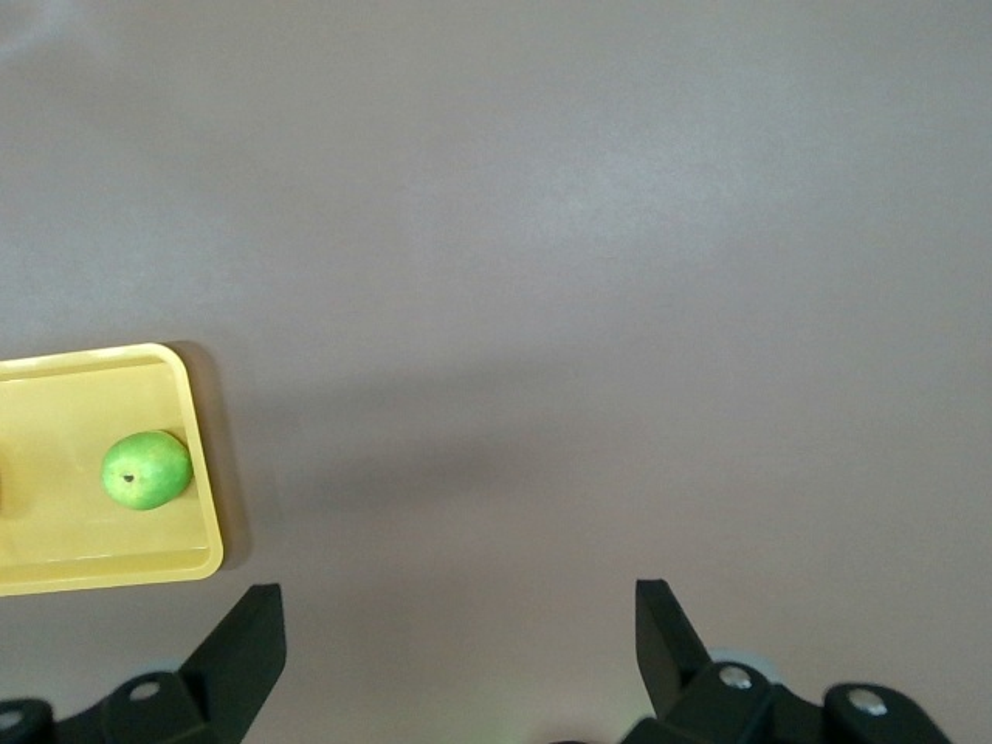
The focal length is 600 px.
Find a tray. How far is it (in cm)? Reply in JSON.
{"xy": [61, 409], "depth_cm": 66.0}
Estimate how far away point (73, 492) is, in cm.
67.8
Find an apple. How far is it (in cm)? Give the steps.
Location: (148, 470)
Edges: (137, 433), (155, 506)
Size in pixels = √((155 − 137)² + (506 − 433)²) = 75 px
Actual size ≈ 7.9 cm
Distance = focal length × actual size ÷ size in pixels = 600 × 7.9 ÷ 75 = 63.2 cm
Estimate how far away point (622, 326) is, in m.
0.60
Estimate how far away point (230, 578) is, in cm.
68.7
